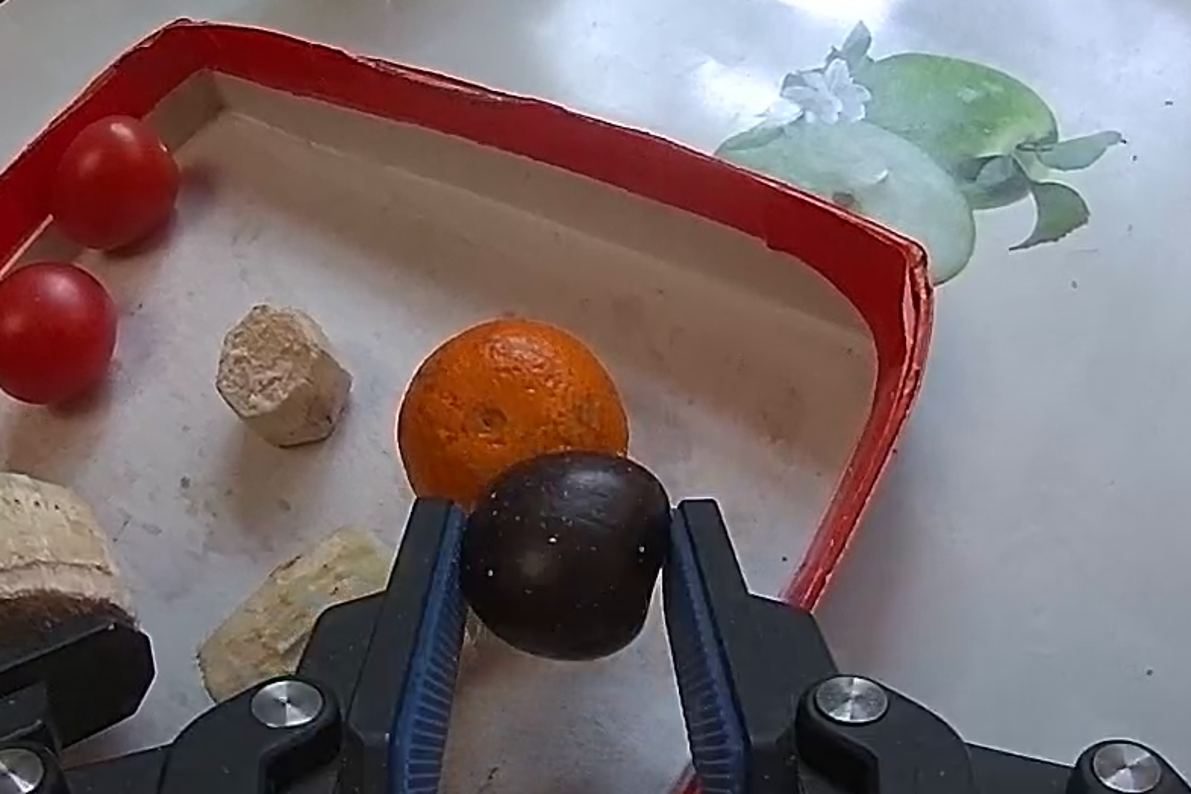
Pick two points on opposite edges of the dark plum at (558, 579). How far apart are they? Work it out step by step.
Actual size ≈ 2.7 cm
Endpoints: (545, 657), (580, 451)
Apparent size = √((580 − 545)² + (657 − 451)²) = 209 px
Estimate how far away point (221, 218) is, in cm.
22.0
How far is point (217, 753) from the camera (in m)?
0.071
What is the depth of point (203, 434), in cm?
18.2
